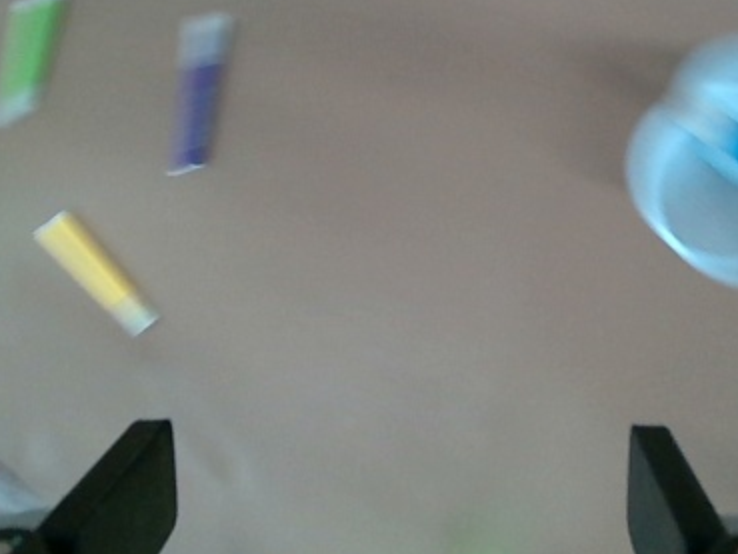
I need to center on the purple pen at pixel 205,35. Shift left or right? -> Left.
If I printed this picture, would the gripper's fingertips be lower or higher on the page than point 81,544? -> Higher.
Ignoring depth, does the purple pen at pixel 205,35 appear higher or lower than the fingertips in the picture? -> Higher.
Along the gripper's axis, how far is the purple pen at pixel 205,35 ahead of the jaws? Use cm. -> 39.4 cm.
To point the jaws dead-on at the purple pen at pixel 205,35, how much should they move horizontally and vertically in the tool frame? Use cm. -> 16.5 cm left, then 10.5 cm up.
